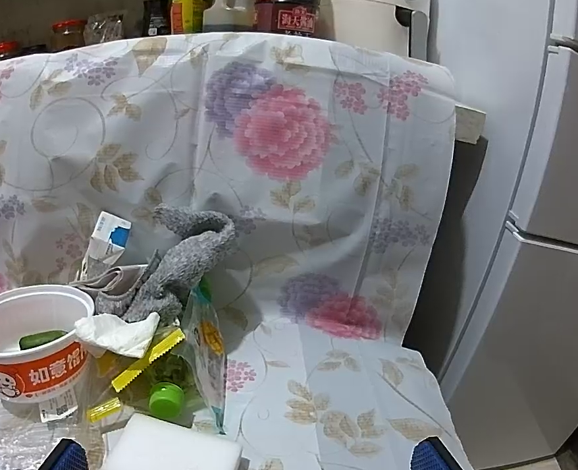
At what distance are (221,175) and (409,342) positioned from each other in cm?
50.8

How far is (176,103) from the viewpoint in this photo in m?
0.44

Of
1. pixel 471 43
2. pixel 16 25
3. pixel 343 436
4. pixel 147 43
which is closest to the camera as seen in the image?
pixel 343 436

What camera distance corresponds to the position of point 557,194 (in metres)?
0.45

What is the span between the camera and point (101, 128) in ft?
1.39

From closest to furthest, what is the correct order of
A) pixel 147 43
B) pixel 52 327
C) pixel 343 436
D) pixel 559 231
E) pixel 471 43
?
pixel 343 436 < pixel 52 327 < pixel 147 43 < pixel 559 231 < pixel 471 43

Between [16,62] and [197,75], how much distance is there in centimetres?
24.6

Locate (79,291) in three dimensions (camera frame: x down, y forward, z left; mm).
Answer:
(51, 386, 220)

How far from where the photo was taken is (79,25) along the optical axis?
2.401 feet

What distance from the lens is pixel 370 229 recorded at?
483mm

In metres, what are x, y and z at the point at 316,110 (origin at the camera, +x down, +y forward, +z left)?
(-0.146, 0.460, -0.033)

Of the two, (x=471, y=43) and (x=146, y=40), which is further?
(x=471, y=43)

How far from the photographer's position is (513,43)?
483 mm

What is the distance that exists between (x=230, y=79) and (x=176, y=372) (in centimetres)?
32.7

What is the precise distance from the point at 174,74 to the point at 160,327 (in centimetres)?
28.9

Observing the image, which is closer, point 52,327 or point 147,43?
point 52,327

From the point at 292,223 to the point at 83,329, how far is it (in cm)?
26.4

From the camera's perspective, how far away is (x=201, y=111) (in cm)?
44.7

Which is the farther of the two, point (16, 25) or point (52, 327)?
point (16, 25)

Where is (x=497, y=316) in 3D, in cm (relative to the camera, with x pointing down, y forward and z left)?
(10.2, 53.5, -30.9)

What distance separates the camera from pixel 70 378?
1.040ft

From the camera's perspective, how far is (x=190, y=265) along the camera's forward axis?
0.38 meters
